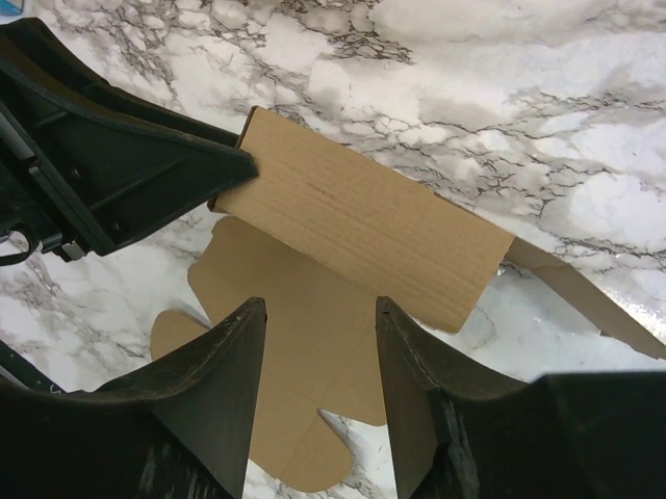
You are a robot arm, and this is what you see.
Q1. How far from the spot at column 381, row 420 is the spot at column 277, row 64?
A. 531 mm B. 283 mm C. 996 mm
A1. B

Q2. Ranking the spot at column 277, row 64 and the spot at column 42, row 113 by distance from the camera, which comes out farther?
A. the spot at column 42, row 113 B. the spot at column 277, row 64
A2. B

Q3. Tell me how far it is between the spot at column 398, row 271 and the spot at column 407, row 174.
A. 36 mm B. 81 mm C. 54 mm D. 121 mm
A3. D

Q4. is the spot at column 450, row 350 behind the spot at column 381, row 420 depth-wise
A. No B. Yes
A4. A

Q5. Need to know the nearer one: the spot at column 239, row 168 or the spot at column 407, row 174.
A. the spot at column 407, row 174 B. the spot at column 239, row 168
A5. B

